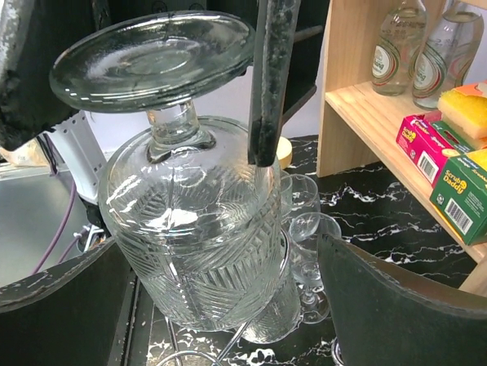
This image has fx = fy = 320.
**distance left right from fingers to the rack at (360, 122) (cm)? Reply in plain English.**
In the left-right direction, the rack at (360, 122) is displaced from the claw by 21.3 cm right.

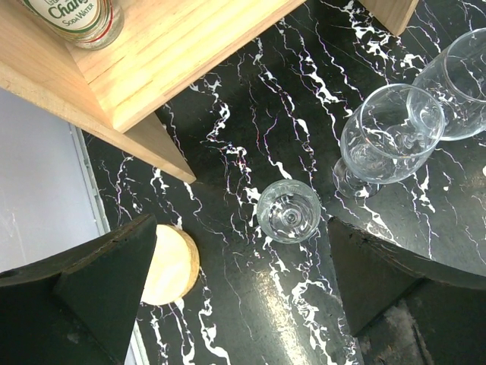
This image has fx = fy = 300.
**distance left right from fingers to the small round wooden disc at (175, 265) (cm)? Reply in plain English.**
In the left-right direction, the small round wooden disc at (175, 265) is displaced from the claw by 9.3 cm left.

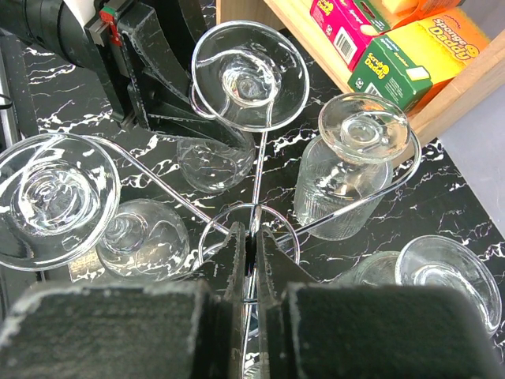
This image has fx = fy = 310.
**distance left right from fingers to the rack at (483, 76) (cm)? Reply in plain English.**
In the left-right direction, the rack at (483, 76) is displaced from the claw by 18.1 cm right.

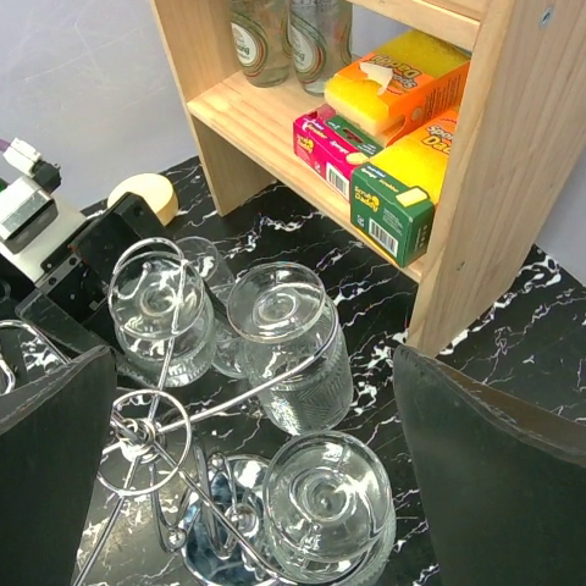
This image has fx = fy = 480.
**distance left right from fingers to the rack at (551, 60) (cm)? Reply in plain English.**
In the left-right direction, the rack at (551, 60) is displaced from the claw by 17.2 cm right.

